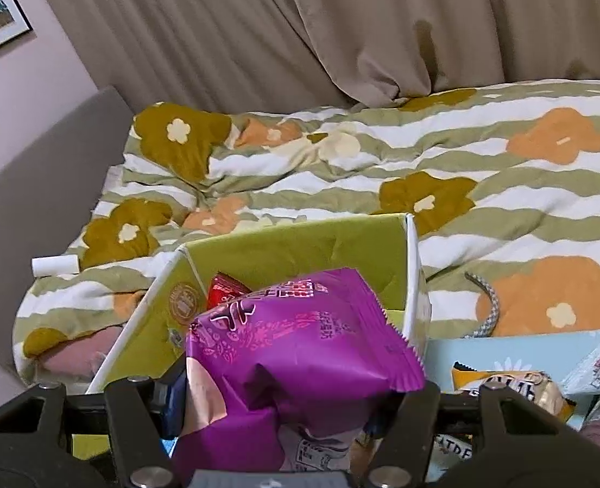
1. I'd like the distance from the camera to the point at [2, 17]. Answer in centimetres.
97.9 cm
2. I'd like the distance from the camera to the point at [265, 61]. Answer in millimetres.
1306 mm
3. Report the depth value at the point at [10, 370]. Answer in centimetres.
96.5 cm
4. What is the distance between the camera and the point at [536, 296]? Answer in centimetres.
53.8 cm
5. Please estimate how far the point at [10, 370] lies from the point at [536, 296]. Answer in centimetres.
135.5 cm
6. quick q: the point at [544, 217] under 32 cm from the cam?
Nope
